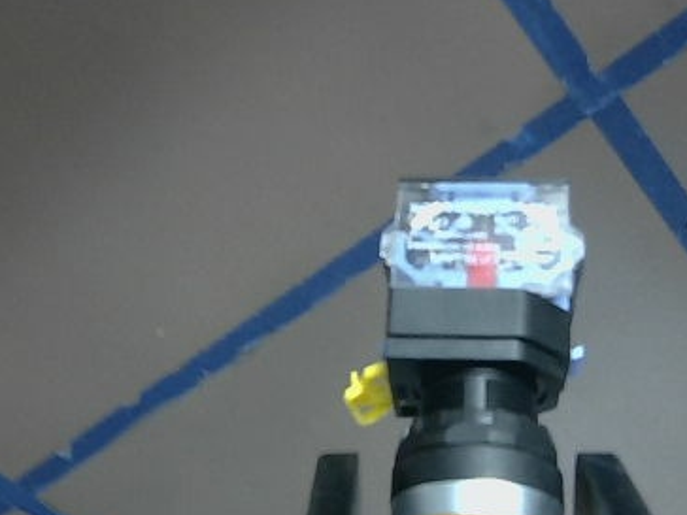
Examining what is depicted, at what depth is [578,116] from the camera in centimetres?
24.3

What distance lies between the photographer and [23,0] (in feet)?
0.741

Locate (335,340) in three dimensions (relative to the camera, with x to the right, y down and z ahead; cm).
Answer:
(-0.3, 2.7, 28.2)

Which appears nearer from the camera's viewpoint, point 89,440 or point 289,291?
point 289,291

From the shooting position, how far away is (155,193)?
0.254 m

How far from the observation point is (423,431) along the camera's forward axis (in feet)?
0.481

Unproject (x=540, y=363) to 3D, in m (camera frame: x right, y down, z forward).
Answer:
(0.033, 0.018, 0.147)

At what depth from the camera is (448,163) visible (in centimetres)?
25.0

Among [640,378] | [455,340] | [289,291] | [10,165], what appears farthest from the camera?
[640,378]

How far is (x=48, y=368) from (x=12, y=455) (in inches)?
1.64

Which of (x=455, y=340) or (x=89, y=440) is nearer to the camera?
(x=455, y=340)

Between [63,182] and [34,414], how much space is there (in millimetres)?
87

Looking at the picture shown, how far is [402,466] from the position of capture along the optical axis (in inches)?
5.66

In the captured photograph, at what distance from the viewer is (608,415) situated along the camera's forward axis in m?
0.302

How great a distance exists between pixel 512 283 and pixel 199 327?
0.482 ft

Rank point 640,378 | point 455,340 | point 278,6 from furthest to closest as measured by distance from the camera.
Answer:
point 640,378
point 278,6
point 455,340

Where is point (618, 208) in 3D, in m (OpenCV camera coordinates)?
(0.082, -0.015, 0.259)

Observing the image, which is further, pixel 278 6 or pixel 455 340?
pixel 278 6

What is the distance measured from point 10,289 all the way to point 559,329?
18.0 centimetres

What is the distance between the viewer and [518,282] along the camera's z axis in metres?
0.153

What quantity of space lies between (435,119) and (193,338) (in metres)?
0.103

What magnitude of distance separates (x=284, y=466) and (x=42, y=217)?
11.9 centimetres

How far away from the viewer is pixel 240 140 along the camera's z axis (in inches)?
9.67
